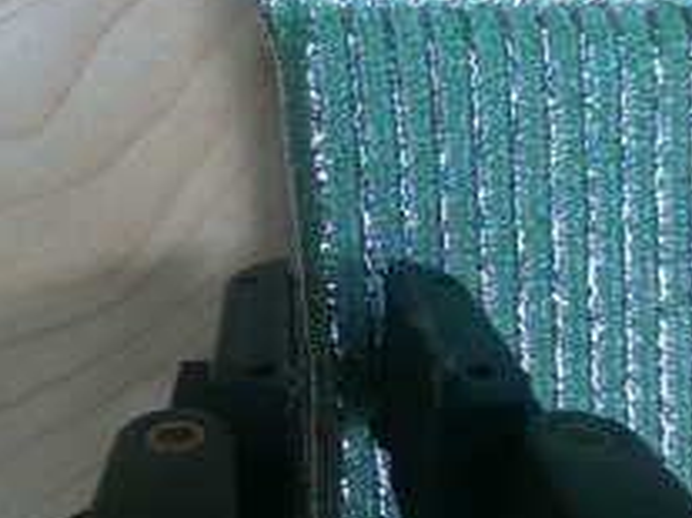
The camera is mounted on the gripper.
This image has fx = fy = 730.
Query: distance from camera to the spot at (442, 302)?
Result: 3.6 inches
Query: Based on this photo, what's the distance between the spot at (325, 145) and the spot at (349, 489)?
Result: 1.9 inches
Query: How much distance separates the camera from the spot at (259, 232)?
Result: 4.6 inches
